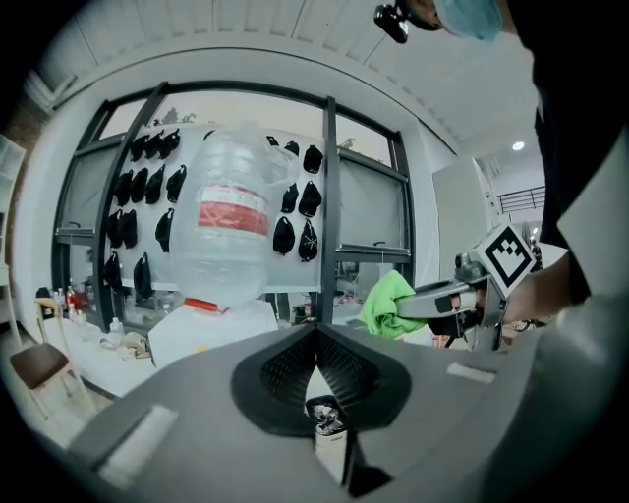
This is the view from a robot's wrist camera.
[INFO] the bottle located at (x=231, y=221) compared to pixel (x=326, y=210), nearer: bottle located at (x=231, y=221)
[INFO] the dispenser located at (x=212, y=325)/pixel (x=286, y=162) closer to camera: dispenser located at (x=212, y=325)
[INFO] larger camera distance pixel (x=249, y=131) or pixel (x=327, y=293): pixel (x=327, y=293)
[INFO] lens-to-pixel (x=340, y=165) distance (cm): 108.8
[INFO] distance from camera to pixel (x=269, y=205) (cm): 39.5
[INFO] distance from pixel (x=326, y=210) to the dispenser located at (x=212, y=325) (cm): 89.3
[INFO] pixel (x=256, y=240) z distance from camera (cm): 33.8
